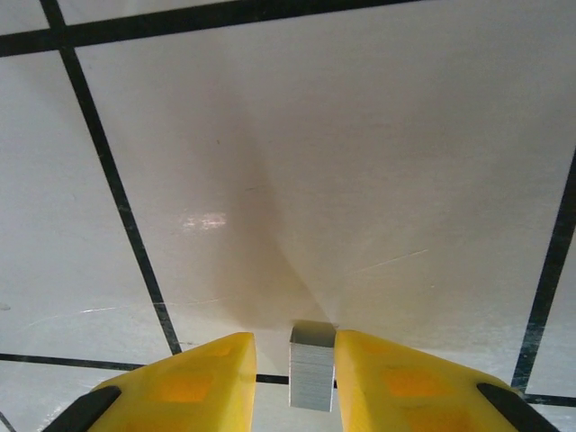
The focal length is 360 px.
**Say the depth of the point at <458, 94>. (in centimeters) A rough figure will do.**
6 centimeters, roughly.

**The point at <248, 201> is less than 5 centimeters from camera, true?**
nope

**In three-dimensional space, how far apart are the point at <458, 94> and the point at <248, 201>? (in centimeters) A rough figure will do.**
About 5 centimeters.

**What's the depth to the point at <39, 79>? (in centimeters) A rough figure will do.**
The point at <39, 79> sits about 8 centimeters away.

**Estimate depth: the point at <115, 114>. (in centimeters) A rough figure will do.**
8 centimeters, roughly.

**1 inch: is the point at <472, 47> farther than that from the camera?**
yep

